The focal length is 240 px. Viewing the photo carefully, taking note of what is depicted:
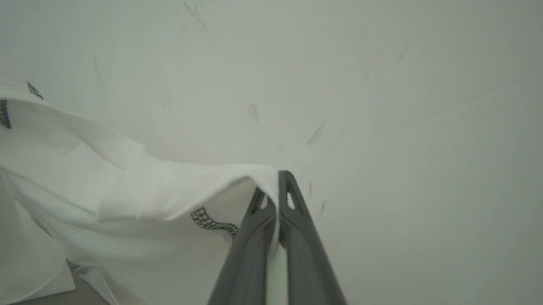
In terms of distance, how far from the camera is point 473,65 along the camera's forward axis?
159mm

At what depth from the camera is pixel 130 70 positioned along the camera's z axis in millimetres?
261

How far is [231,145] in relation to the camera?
248 mm

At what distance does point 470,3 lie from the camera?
0.149m

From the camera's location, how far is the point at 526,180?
170 mm

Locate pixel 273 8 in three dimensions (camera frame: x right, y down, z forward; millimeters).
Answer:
(1, -116, 192)

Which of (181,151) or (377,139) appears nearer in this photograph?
(377,139)

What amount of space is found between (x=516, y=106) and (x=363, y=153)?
110 mm

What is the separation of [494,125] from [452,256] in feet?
0.388

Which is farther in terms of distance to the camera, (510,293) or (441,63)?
(510,293)

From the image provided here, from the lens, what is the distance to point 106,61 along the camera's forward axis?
269 mm

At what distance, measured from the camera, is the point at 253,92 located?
221mm

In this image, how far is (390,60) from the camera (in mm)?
176

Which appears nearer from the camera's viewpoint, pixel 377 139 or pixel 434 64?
pixel 434 64

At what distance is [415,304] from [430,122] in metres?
0.181

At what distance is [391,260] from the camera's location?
8.94 inches

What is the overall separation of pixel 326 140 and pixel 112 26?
0.822 feet

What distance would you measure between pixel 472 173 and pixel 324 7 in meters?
0.172

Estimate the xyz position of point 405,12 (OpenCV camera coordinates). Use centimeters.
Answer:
(9.4, -9.8, 16.3)

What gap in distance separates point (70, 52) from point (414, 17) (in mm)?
359

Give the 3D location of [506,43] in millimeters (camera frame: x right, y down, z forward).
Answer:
(156, -72, 149)
